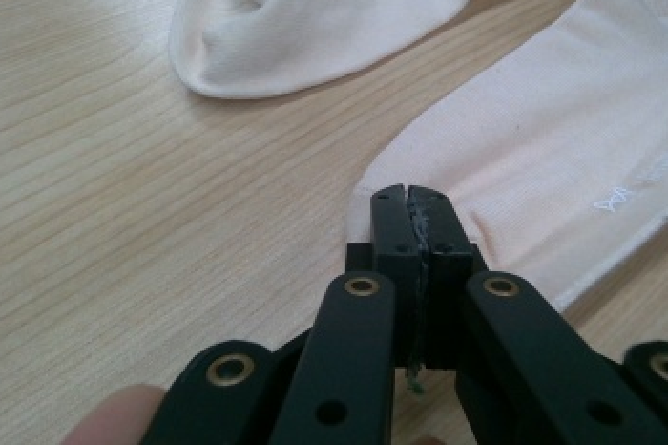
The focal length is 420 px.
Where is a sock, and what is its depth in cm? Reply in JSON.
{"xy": [590, 138], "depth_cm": 11.9}
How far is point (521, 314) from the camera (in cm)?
6.5
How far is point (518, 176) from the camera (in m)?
0.110
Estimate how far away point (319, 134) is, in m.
0.131
